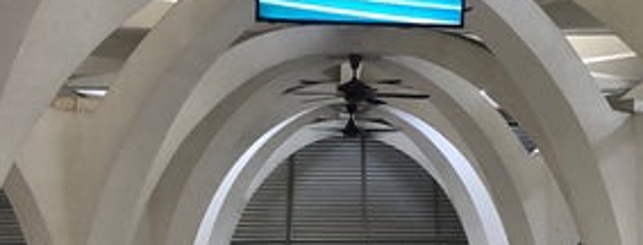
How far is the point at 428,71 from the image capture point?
45.7ft

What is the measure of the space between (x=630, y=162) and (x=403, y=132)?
9387 mm

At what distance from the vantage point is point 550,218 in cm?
1467

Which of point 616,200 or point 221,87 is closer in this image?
point 616,200

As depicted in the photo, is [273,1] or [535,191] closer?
[273,1]

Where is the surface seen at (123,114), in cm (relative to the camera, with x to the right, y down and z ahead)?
(-145, -6, 948)

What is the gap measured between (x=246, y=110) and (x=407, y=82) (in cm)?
188

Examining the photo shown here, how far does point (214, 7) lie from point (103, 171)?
1484 mm

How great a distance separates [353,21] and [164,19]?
10.9 feet

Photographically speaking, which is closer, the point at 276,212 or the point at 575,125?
the point at 575,125

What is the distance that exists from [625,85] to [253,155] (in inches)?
251

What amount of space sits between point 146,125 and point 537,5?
10.2 ft

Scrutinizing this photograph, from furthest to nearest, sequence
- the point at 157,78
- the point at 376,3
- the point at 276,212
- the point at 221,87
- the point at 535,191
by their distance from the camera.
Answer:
the point at 276,212, the point at 535,191, the point at 221,87, the point at 157,78, the point at 376,3

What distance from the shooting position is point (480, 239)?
19.6 metres

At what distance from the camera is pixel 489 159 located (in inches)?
582

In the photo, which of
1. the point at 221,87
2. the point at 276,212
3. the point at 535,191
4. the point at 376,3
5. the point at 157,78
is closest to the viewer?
the point at 376,3

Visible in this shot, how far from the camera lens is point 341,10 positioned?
640 centimetres

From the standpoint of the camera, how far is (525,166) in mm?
14527

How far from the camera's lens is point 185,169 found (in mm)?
13871

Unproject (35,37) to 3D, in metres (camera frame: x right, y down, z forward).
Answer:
(-1.50, -0.44, 6.79)

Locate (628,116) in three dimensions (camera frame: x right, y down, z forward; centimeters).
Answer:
(244, -5, 1006)

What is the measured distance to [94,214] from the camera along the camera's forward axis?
377 inches

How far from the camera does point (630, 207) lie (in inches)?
392
